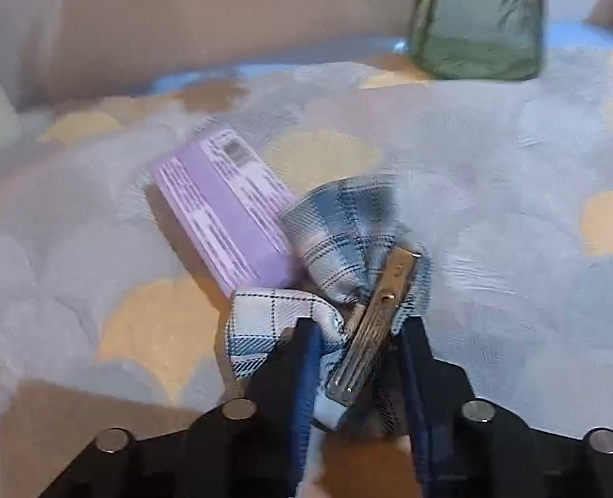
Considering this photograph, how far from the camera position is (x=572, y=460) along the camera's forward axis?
0.206 ft

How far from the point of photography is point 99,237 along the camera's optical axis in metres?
0.174

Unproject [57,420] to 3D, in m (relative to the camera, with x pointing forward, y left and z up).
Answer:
(0.127, 0.093, -0.064)

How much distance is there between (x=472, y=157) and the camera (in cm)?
18.0

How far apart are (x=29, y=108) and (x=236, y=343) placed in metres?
0.268

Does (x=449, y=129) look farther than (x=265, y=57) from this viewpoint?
No

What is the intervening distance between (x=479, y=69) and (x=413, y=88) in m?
0.051

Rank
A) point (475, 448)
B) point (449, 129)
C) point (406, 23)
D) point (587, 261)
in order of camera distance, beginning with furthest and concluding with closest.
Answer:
point (406, 23), point (449, 129), point (587, 261), point (475, 448)

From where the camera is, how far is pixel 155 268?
0.164 meters

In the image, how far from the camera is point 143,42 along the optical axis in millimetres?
257

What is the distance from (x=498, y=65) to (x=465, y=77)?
28 mm

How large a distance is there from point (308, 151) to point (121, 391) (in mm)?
131

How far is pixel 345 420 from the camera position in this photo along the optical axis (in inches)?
4.61

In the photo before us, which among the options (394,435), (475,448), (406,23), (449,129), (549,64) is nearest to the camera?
(475,448)

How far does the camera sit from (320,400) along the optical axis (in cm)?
11.6

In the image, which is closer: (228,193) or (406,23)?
(228,193)

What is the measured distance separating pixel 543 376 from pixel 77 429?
16.2 cm

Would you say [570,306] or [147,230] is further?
[147,230]

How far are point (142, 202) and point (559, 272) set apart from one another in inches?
7.13

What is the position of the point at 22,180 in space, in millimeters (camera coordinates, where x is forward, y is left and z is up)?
(184, 152, 33)

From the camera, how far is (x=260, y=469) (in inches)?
2.79

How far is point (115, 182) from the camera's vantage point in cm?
19.1

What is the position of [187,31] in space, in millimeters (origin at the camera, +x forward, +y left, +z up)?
(258, 87, 148)
